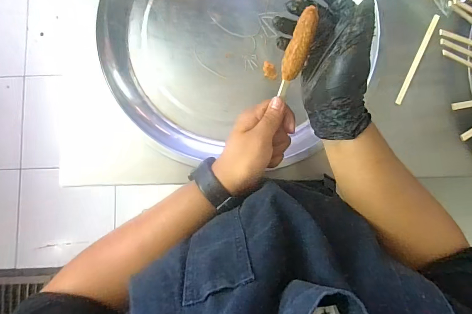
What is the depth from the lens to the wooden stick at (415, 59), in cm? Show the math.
Edge pixels: (438, 14), (396, 105)
True size across the view ≈ 17.4 cm
Size in pixels = √((438 − 396)² + (105 − 14)²) = 100 px
Focal length ≈ 330 px
Distance = focal length × true size / size in pixels = 330 × 17.4 / 100 = 57.4 cm
